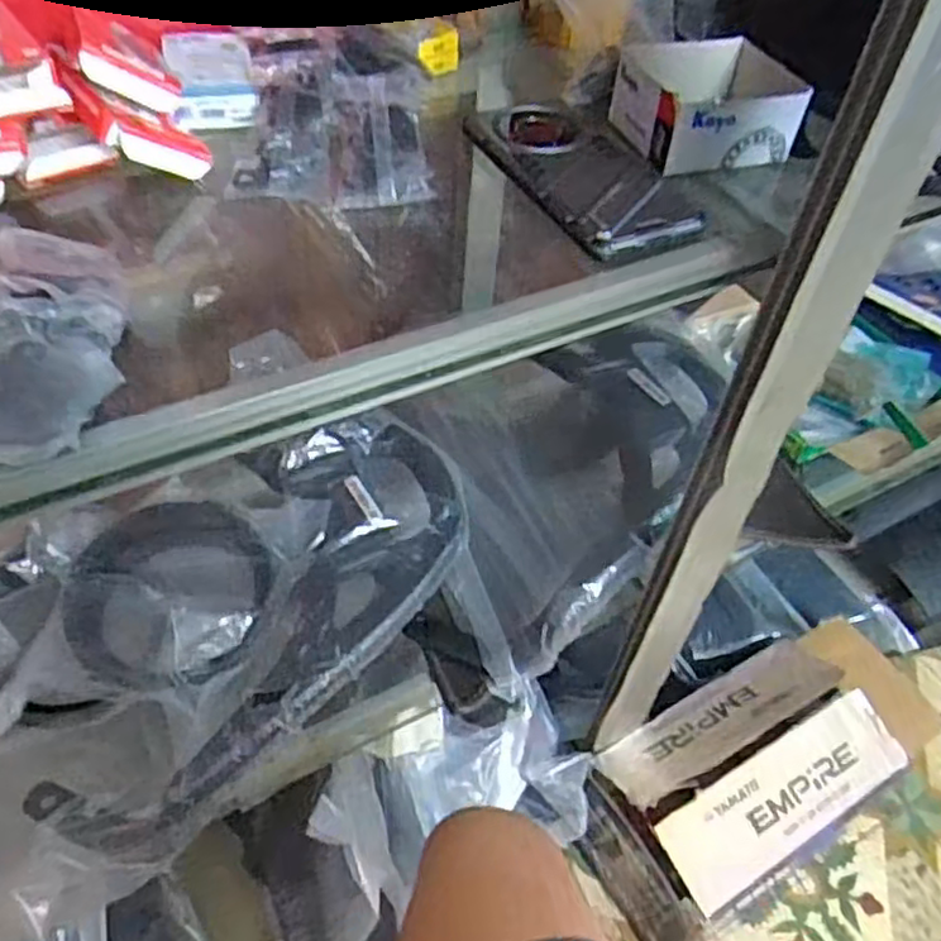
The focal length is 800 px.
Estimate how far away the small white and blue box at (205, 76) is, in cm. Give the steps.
Endpoints: (208, 31), (208, 132)
Physical size: about 6.7 cm
Apparent size = 132 - 31 = 101 px
Depth = focal length * physical size / apparent size = 800 * 6.7 / 101 = 53.1 cm
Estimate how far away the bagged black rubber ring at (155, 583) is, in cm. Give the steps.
Endpoints: (62, 591), (270, 591)
Physical size: about 16.3 cm
Apparent size = 270 - 62 = 208 px
Depth = focal length * physical size / apparent size = 800 * 16.3 / 208 = 62.7 cm
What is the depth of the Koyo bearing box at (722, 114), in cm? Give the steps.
Endpoints: (607, 113), (811, 99)
Physical size: about 13.5 cm
Apparent size = sqrt((811 - 607)^2 + (113 - 99)^2) = 204 px
Depth = focal length * physical size / apparent size = 800 * 13.5 / 204 = 52.9 cm
